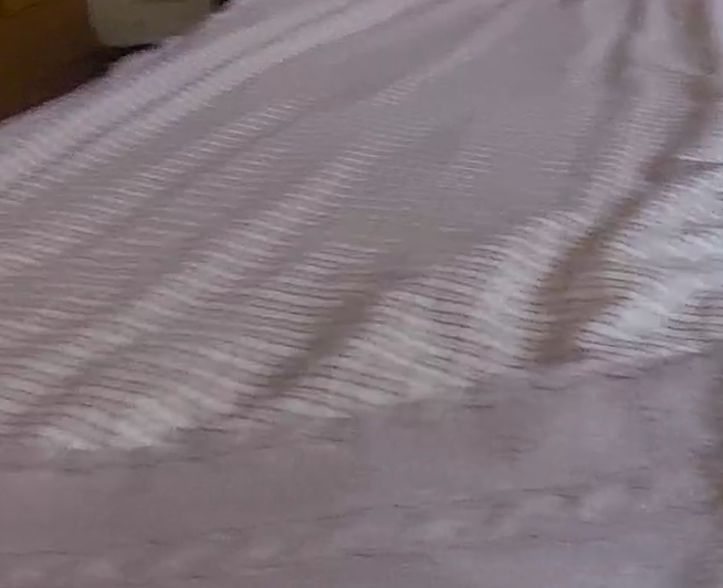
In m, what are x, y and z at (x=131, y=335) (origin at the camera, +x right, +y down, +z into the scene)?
(-0.103, 0.016, 0.360)

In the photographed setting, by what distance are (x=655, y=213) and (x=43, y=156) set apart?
0.43m

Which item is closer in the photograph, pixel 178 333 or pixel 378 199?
pixel 178 333

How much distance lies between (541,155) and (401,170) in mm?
92

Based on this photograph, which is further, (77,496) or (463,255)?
(463,255)

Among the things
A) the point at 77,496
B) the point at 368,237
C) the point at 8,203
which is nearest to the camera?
the point at 77,496

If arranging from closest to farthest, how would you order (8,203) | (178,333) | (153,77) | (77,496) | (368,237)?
(77,496), (178,333), (368,237), (8,203), (153,77)

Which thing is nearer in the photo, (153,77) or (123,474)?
(123,474)

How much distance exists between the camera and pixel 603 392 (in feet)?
0.95

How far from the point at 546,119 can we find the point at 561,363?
0.32m

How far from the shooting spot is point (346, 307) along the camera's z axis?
0.36 m

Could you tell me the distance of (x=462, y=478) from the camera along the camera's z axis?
0.857 ft

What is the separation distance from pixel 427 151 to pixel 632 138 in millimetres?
141

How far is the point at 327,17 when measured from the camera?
91.5cm

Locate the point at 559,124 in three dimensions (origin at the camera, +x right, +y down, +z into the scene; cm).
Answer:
(14.0, -12.5, 57.5)

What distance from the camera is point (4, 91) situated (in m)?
2.19

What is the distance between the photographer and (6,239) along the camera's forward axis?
46.8 cm

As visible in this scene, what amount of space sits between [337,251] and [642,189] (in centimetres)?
17.7

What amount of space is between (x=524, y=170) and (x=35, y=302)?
0.960ft

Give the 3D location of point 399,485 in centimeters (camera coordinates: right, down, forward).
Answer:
(1.2, 6.2, 26.2)

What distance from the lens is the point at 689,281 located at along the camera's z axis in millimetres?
360

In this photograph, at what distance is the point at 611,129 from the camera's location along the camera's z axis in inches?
21.97

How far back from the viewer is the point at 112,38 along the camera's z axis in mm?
2560
